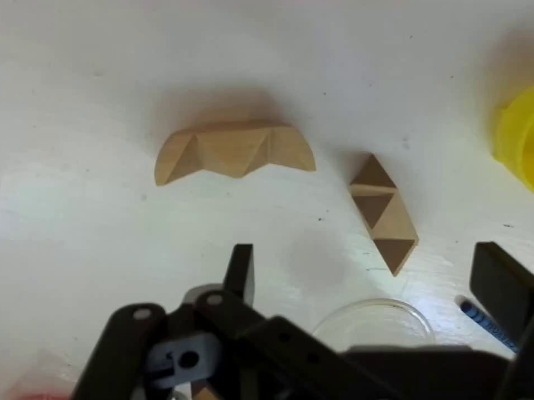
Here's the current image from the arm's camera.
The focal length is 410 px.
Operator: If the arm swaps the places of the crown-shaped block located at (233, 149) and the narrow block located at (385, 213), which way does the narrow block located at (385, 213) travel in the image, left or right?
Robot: Left.
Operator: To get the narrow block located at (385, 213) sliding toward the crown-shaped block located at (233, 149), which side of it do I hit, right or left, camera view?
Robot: Right.
